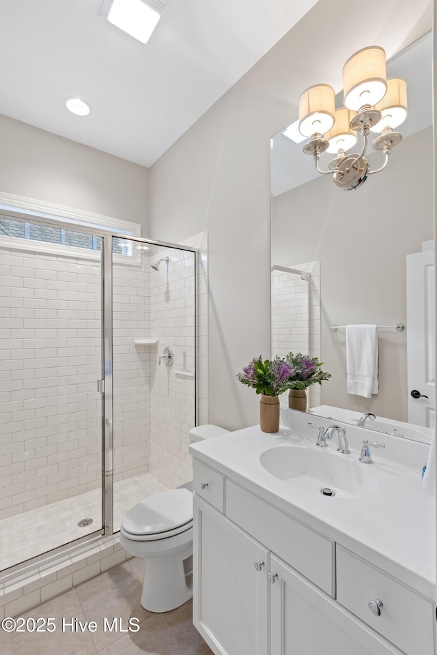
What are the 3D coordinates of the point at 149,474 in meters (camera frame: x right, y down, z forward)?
(-0.54, 1.15, 2.47)

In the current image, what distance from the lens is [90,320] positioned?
209 centimetres

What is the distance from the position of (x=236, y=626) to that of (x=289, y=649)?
0.25m

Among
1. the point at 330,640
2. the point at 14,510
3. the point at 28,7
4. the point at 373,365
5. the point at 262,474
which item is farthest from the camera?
the point at 14,510

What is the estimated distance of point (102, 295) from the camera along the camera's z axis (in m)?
2.01

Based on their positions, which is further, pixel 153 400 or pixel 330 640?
pixel 153 400

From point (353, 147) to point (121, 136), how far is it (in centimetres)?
193

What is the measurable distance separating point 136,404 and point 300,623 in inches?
68.9

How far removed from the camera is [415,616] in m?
0.61

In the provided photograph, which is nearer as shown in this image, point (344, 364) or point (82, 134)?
point (344, 364)

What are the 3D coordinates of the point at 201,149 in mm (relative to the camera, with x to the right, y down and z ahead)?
(-124, -1272, 2248)

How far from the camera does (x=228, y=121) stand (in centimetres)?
200

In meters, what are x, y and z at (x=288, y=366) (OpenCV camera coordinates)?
(0.32, 0.18, 1.45)

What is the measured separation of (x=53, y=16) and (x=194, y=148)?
1.02 m

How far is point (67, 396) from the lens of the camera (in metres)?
2.15

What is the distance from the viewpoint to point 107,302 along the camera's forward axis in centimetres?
200

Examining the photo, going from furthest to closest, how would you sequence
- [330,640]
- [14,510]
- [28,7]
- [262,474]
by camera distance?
[14,510] > [28,7] > [262,474] > [330,640]

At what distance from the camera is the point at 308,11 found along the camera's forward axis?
4.89ft

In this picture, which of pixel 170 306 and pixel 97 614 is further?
pixel 170 306

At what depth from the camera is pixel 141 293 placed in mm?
2359

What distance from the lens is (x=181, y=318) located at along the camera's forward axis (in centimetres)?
237

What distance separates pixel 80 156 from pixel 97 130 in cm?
27

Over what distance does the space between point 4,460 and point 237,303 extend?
1.82m
